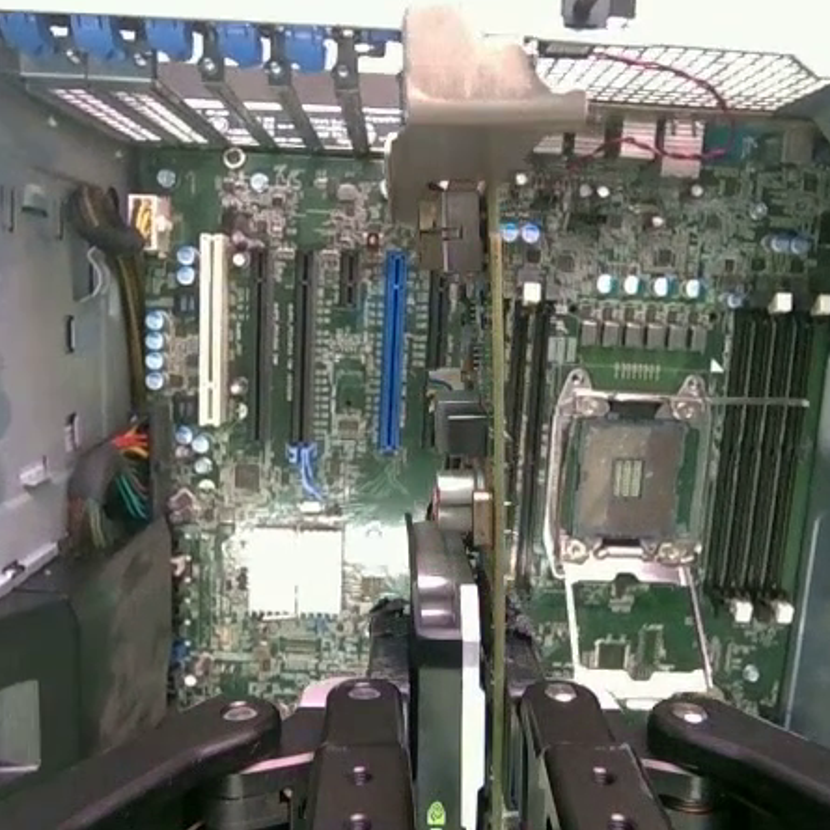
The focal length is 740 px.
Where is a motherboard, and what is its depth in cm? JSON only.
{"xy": [304, 344], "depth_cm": 33.7}
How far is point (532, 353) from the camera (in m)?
0.34
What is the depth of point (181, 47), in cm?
21.1
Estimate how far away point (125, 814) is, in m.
0.08
